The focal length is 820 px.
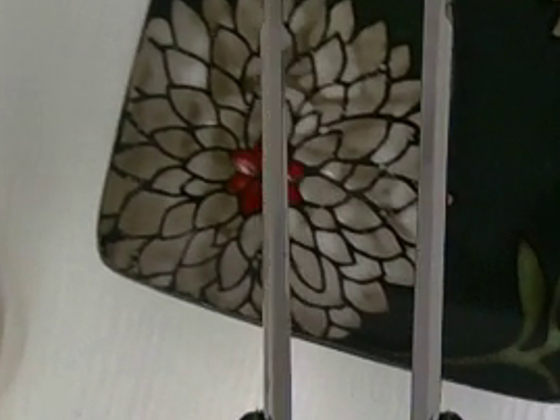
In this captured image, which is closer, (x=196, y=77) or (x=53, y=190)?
(x=196, y=77)

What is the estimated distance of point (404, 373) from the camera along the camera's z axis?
1.028ft

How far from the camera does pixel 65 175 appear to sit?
1.093 feet

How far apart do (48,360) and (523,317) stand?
18.7cm

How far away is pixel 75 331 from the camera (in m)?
0.33

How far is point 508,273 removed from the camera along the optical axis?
299 millimetres

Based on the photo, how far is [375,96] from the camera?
1.020 ft

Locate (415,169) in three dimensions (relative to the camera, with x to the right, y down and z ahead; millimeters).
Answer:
(51, -15, 307)

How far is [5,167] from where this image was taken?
336 mm

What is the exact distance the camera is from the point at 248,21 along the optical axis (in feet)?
1.03

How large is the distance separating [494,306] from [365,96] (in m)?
0.09

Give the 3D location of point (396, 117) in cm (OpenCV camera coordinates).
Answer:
(4.4, -3.4, 31.0)

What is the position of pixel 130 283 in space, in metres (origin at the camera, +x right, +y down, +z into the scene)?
(-0.058, 0.030, 0.329)

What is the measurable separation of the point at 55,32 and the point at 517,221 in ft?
0.63

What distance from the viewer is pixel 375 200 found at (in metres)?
0.31

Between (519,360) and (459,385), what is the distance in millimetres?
33

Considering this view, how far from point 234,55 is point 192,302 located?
9.3cm

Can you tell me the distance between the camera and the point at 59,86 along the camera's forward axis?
1.098 feet

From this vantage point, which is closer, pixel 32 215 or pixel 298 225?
pixel 298 225

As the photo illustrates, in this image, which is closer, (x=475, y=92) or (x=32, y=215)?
(x=475, y=92)

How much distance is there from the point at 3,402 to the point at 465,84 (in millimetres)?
221
